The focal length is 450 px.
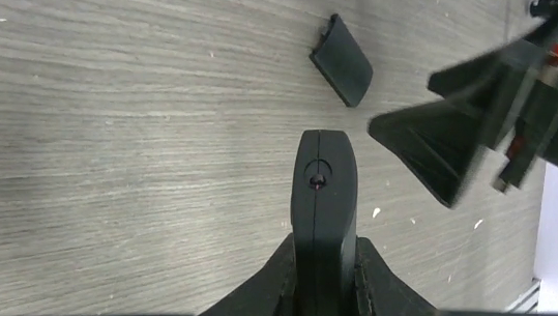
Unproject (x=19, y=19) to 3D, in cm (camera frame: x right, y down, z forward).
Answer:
(-9.7, -5.2, 18.5)

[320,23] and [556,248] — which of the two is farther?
[556,248]

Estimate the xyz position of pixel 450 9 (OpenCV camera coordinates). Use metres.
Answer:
(0.166, -0.143, 0.423)

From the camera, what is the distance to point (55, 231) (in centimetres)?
19.9

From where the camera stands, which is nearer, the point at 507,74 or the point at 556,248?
the point at 507,74

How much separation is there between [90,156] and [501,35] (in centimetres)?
48.9

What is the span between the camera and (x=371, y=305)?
0.082m

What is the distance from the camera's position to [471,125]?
0.231 m

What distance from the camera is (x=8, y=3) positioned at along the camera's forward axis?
0.599 feet

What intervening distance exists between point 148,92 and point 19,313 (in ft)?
0.356

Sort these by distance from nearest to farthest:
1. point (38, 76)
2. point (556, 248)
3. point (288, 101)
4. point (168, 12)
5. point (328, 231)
point (328, 231)
point (38, 76)
point (168, 12)
point (288, 101)
point (556, 248)

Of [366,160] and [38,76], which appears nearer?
[38,76]

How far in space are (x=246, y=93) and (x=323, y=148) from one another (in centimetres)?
17.1

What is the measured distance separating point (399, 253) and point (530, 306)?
50.7 cm

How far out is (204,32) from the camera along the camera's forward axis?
9.47 inches

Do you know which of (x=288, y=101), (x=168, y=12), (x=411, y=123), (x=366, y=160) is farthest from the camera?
(x=366, y=160)

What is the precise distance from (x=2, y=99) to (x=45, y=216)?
48mm

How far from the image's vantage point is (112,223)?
0.704 feet

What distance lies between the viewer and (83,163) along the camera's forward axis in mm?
205

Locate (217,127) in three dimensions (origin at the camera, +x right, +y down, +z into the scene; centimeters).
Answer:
(-3.2, -1.6, 25.1)

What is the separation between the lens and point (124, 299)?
0.726 feet

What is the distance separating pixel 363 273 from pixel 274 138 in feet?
0.606

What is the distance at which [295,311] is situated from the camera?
9.2 centimetres
